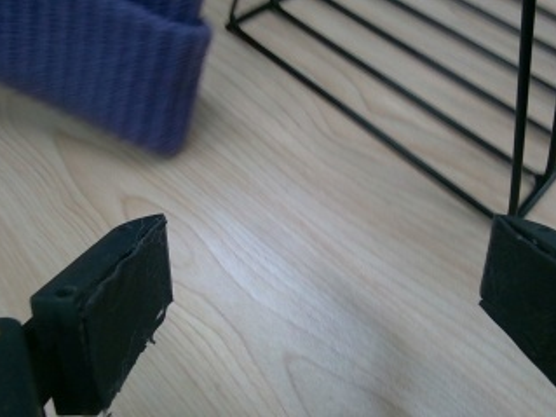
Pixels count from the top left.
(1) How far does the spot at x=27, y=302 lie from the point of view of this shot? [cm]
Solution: 15
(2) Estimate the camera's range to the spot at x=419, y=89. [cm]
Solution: 20
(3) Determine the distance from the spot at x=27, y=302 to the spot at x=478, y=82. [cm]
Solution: 24
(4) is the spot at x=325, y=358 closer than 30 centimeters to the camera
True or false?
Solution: True
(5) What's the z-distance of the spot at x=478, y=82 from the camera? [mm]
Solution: 202
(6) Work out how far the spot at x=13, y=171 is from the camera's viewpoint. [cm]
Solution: 18
